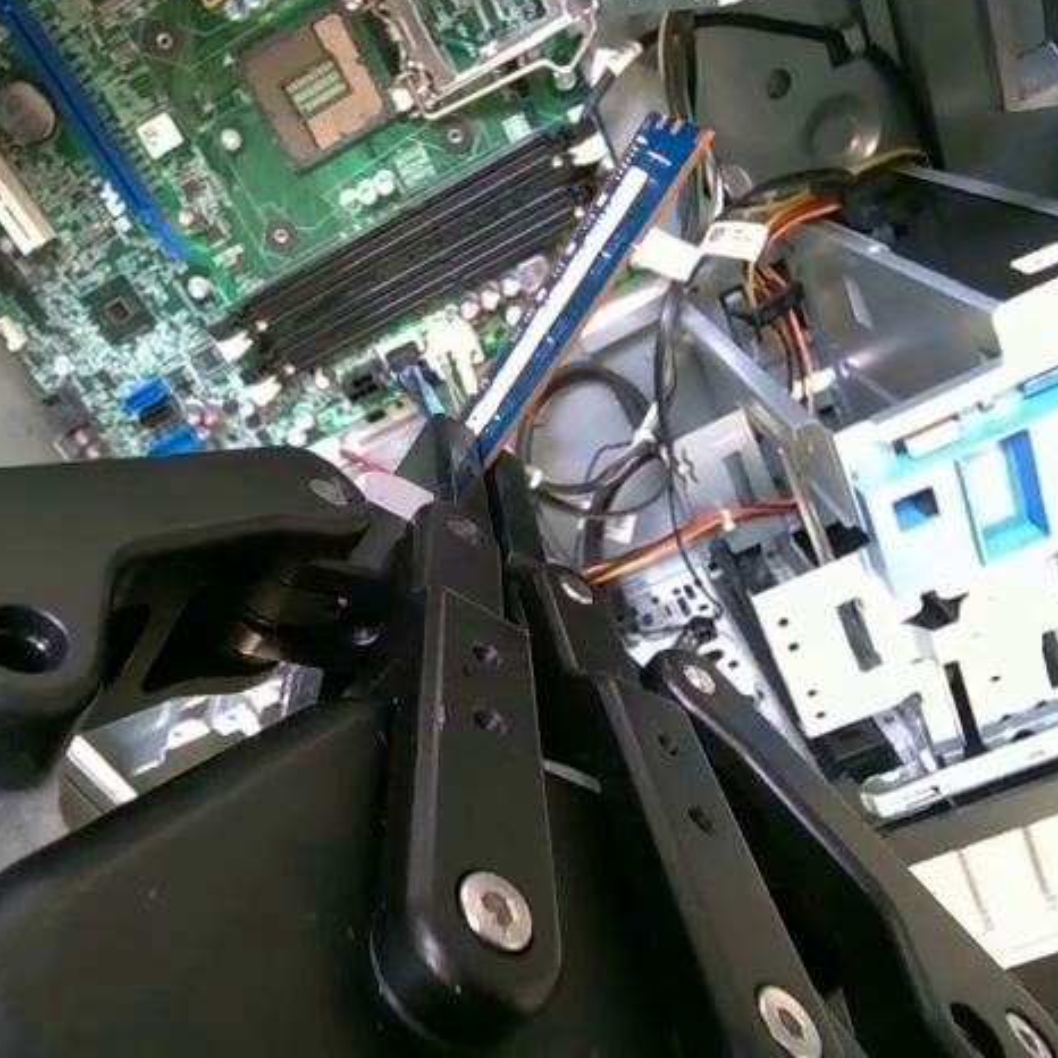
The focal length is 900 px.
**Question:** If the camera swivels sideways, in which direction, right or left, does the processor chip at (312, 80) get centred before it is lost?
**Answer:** Left

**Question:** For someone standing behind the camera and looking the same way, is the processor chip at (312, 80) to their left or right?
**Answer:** Left

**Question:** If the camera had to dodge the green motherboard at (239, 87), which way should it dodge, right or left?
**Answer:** Right

